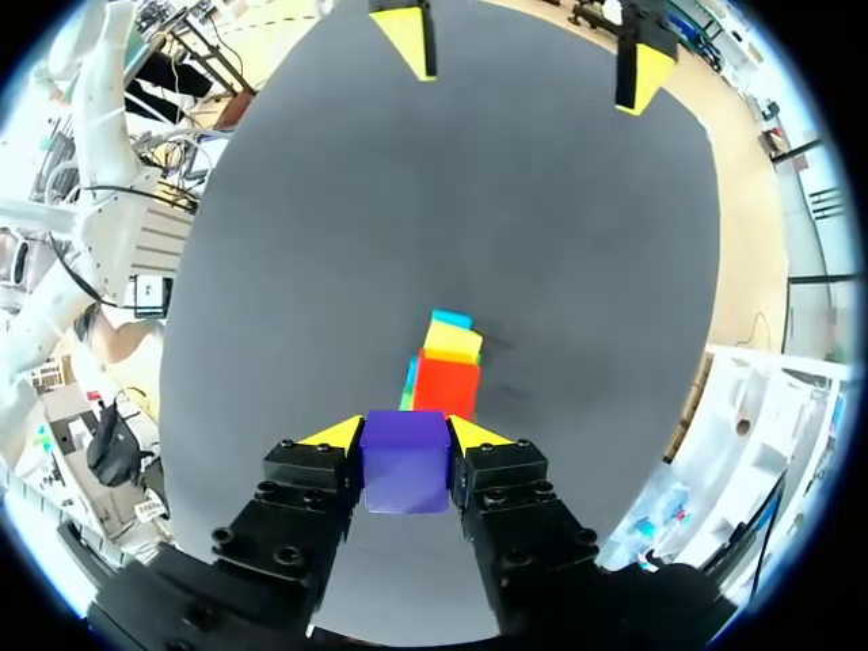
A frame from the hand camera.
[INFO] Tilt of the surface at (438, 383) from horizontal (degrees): 1
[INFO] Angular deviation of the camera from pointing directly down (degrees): 4
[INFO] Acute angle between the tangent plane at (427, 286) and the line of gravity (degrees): 90
